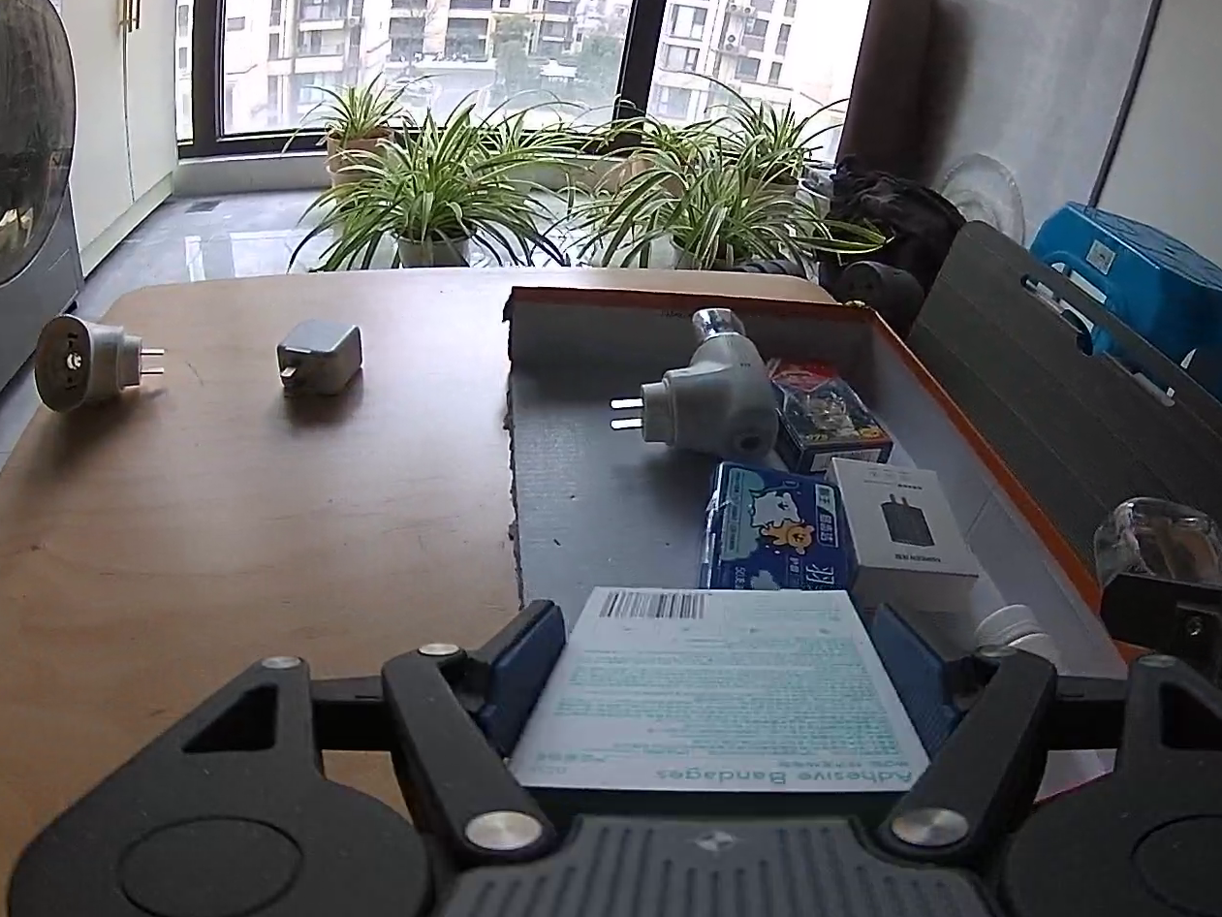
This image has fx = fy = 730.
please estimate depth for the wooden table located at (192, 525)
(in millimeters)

Roughly 258 mm.

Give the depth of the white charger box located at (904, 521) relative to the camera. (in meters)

Roughly 0.311 m.

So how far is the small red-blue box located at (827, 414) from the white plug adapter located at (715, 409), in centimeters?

Roughly 7.9 cm.

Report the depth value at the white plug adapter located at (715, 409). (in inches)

Roughly 13.0 in.

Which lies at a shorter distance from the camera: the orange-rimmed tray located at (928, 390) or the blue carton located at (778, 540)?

The blue carton.

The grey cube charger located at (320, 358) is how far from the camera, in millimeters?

Roughly 334 mm.

